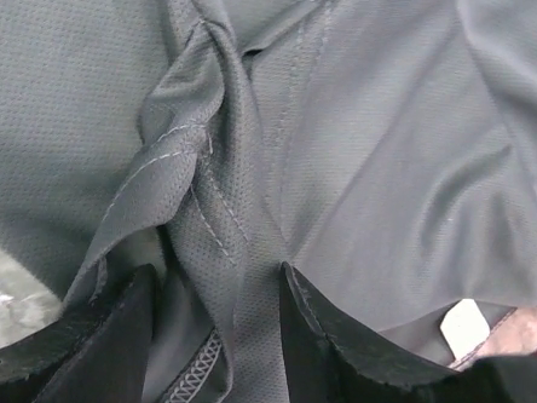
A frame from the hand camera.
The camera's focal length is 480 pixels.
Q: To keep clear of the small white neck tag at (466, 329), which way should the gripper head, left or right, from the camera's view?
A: left
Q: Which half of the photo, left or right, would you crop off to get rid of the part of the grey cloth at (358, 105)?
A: right
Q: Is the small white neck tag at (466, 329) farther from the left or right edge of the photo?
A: left
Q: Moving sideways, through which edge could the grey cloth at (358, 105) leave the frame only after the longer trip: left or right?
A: left
